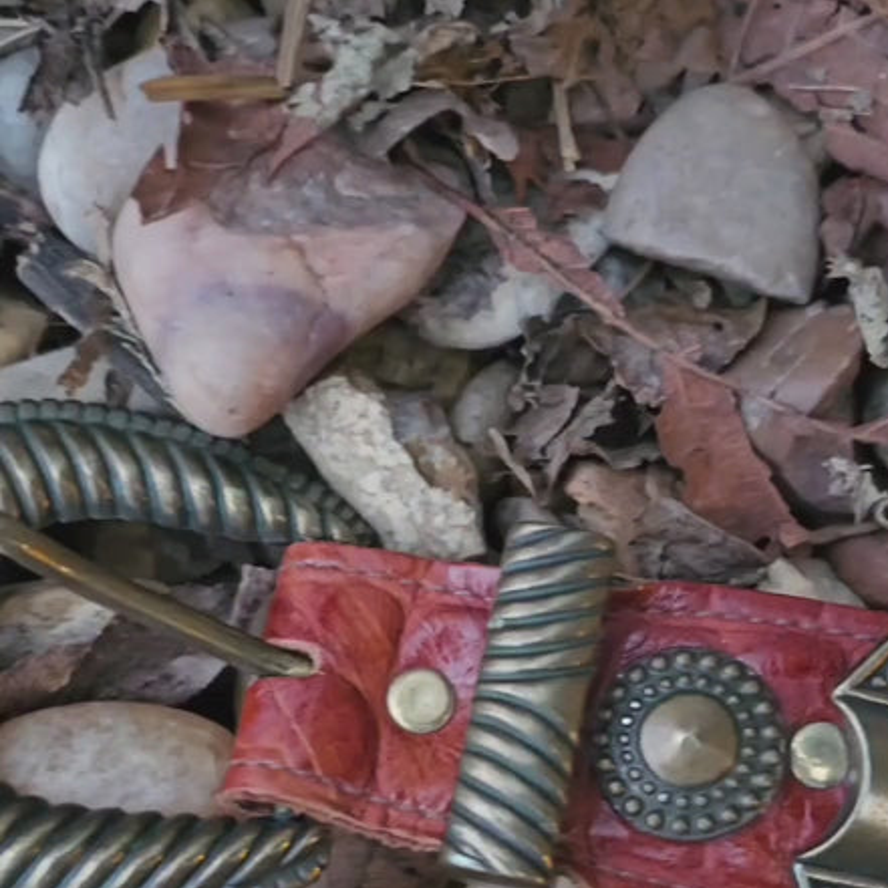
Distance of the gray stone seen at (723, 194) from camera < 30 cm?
No.
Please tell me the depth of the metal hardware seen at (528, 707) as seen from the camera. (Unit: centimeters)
~36.8 cm.
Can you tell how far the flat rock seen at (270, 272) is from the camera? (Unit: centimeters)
~37.9 cm.
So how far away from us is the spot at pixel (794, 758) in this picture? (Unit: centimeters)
~37.6 cm.
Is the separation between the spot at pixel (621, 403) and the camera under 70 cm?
Yes.
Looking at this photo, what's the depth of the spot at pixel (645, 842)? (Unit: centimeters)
~37.9 cm.
